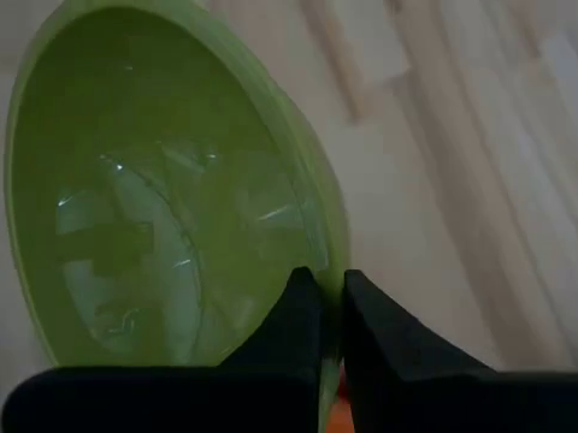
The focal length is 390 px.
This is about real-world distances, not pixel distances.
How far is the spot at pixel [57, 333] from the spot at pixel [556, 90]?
About 37.4 centimeters.

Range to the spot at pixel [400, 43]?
33.0 centimeters, roughly.

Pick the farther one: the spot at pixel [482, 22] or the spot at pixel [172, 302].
The spot at pixel [482, 22] is further away.

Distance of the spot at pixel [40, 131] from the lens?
Roughly 16.2 centimeters from the viewpoint.

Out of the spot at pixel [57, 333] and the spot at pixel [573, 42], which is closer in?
Pretty sure it's the spot at pixel [57, 333].

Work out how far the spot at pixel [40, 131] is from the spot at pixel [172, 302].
roughly 9.1 centimeters

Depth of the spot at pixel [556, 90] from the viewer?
Depth: 30.5 centimeters.

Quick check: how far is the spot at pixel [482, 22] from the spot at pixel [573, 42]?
Somewhere around 7.1 centimeters.

